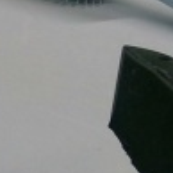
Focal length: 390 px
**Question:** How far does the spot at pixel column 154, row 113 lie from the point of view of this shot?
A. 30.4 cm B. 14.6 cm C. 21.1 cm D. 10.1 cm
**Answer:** D

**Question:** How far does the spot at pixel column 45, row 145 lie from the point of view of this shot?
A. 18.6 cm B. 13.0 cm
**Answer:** A

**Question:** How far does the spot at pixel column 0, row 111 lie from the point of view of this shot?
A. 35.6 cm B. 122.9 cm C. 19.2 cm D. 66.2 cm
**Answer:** C

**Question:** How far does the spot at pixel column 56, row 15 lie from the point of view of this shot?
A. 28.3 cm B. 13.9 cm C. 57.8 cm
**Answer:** A

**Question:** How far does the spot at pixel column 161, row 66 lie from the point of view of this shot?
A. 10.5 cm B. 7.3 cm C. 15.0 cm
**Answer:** A

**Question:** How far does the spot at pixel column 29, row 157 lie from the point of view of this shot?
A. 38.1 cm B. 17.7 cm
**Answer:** B

